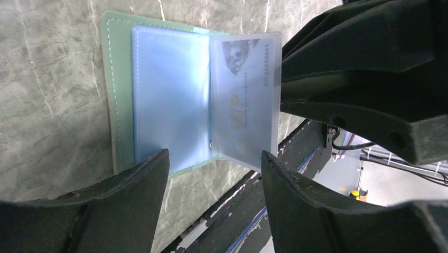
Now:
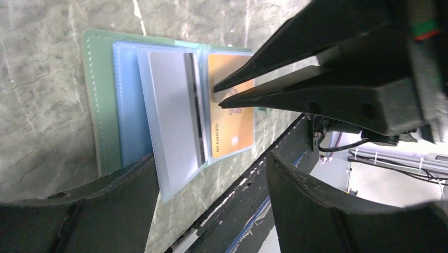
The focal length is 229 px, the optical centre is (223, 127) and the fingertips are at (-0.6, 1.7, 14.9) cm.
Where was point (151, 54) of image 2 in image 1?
[169, 40]
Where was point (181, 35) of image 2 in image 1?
[200, 22]
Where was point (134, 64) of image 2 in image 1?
[153, 50]
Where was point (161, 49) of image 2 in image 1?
[179, 34]
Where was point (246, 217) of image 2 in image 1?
[255, 211]
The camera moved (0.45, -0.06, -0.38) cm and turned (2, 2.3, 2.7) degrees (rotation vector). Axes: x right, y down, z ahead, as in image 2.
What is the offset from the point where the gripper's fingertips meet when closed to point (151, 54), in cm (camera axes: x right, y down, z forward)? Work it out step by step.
In image 1: (169, 40)
Lens distortion: small
With the camera's turn undone = (169, 40) rotated by (-2, -2.3, -2.7) degrees = (156, 51)
Parallax in x = 156 − 151 = 5 px, too small to triangulate
Depth by eye ≈ 13.0 cm
Right of the camera = (x − centre x) × depth / focal length = (151 − 223) × 13.0 / 229 = -4.1 cm
Down from the camera = (y − centre y) × depth / focal length = (54 − 127) × 13.0 / 229 = -4.1 cm
Offset = (right, down, depth) − fingertips = (-4.1, -4.1, 13.0) − (-0.6, 1.7, 14.9) = (-3.5, -5.8, -1.9) cm
If I closed now, would that point be between the fingertips? no
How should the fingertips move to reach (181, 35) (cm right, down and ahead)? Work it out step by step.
In image 1: (200, 22)
Lens distortion: small
With the camera's turn undone = (200, 22) rotated by (-2, -2.3, -2.7) degrees = (186, 32)
Parallax in x = 186 − 181 = 5 px, too small to triangulate
Depth by eye ≈ 16.6 cm
Right of the camera = (x − centre x) × depth / focal length = (181 − 223) × 16.6 / 229 = -3.0 cm
Down from the camera = (y − centre y) × depth / focal length = (35 − 127) × 16.6 / 229 = -6.7 cm
Offset = (right, down, depth) − fingertips = (-3.0, -6.7, 16.6) − (-0.6, 1.7, 14.9) = (-2.4, -8.4, 1.7) cm
If I closed now, would that point be between the fingertips? no
